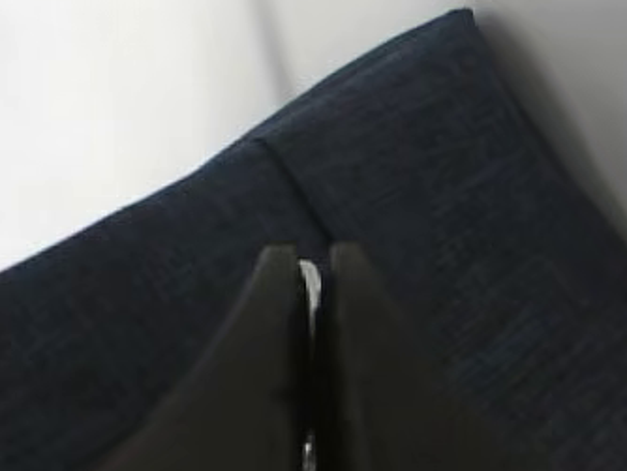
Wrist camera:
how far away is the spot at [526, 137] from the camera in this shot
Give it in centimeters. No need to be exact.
~21 centimeters
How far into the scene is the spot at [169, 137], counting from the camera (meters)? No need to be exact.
~0.43 meters
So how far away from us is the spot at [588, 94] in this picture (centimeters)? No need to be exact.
~22 centimeters
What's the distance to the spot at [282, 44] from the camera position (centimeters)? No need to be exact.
~32 centimeters
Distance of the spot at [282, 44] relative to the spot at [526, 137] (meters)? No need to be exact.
~0.14 meters
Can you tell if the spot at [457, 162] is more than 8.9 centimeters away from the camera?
yes
